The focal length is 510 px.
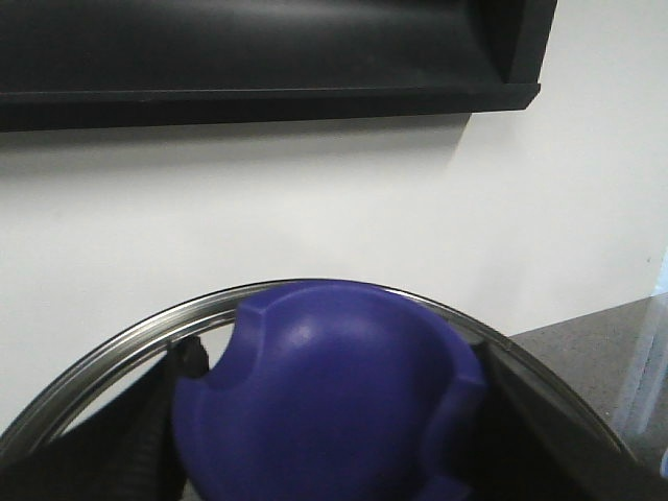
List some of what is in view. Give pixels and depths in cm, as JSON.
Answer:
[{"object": "glossy blue domed knob", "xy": [325, 397], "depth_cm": 10.7}, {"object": "steel-rimmed lid", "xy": [116, 350], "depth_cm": 16.6}]

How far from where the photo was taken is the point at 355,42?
1.248 ft

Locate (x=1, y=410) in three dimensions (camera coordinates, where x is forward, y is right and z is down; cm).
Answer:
(41.0, -26.4, 14.3)

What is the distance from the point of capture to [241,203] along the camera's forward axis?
431 mm

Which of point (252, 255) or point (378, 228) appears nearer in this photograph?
point (252, 255)

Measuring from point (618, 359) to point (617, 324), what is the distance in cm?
8.6

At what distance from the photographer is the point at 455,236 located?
554 mm

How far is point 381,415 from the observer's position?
10.5cm

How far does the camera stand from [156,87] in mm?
311

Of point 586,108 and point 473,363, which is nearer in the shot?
point 473,363

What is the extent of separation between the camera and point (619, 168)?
0.628 metres

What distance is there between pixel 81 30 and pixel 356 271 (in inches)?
12.38

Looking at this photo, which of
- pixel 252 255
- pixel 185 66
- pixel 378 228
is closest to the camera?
pixel 185 66

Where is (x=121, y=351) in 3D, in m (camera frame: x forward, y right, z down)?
(0.166, -0.068, 0.039)

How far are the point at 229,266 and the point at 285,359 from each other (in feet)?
1.146

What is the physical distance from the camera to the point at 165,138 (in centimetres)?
38.6

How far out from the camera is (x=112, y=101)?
0.295m

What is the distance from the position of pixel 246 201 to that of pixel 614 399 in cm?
45.5
